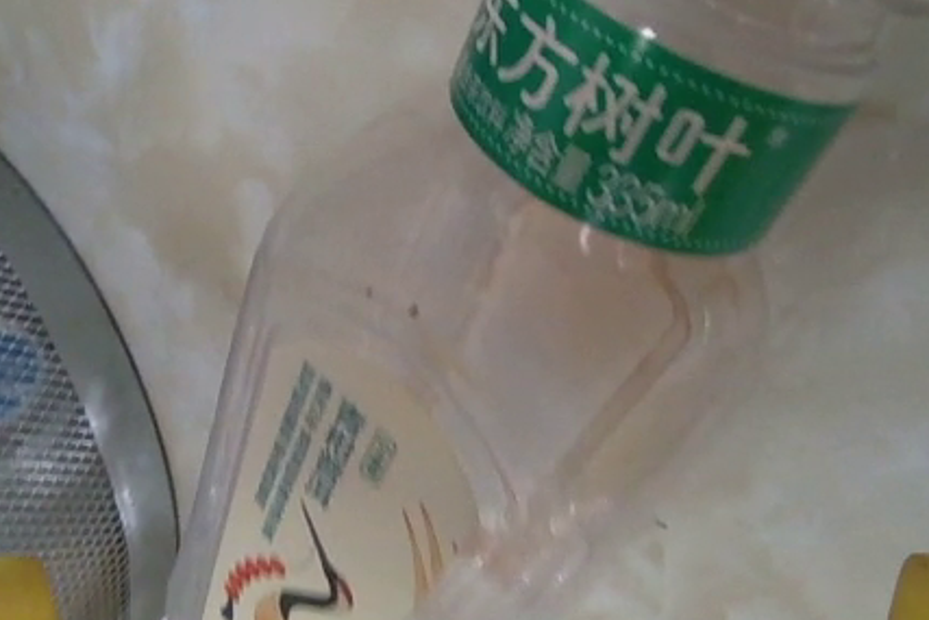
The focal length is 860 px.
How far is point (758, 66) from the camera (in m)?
0.072
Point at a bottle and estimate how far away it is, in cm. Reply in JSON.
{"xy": [503, 303], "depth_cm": 8.8}
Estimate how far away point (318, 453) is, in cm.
10.3
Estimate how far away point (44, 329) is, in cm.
22.5
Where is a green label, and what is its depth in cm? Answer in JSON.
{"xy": [669, 155], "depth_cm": 7.7}
